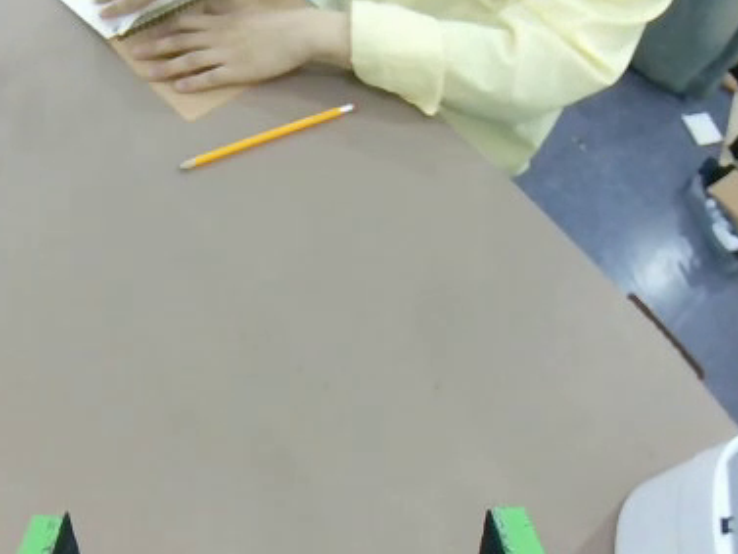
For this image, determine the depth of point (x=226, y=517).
47.8 cm
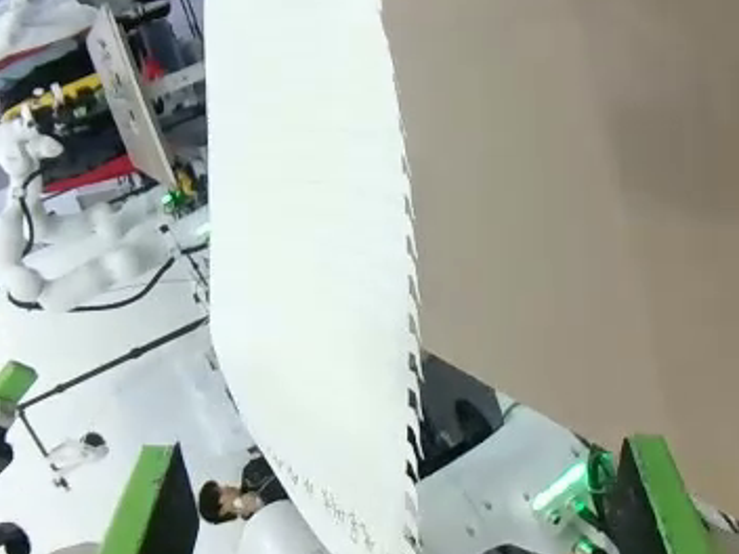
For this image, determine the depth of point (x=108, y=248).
245.2 cm
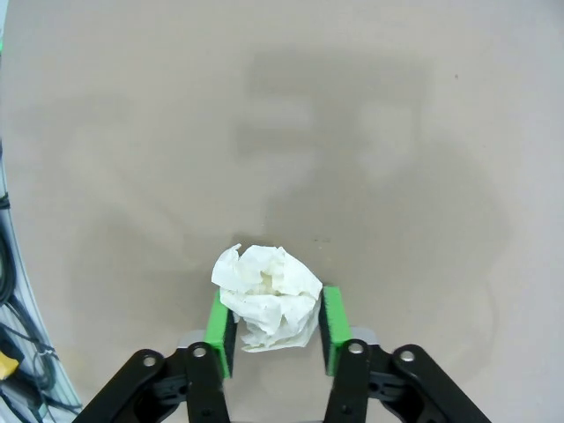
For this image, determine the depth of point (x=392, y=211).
14.0 cm
